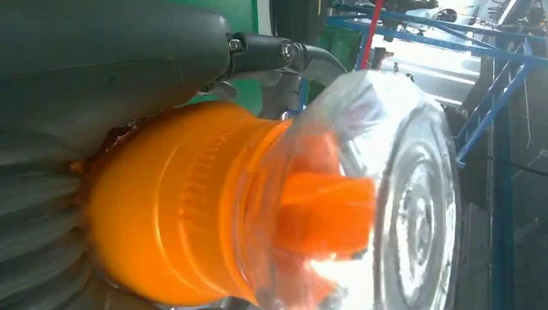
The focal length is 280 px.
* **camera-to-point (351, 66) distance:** 8.6 feet
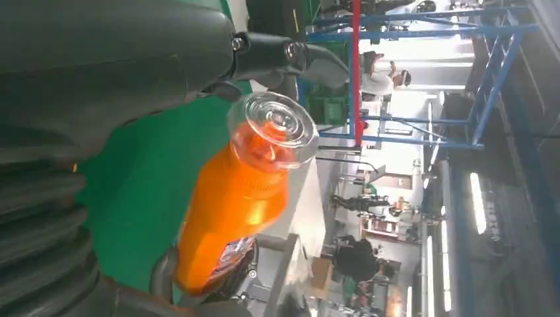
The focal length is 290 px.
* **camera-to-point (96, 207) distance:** 1.3 feet
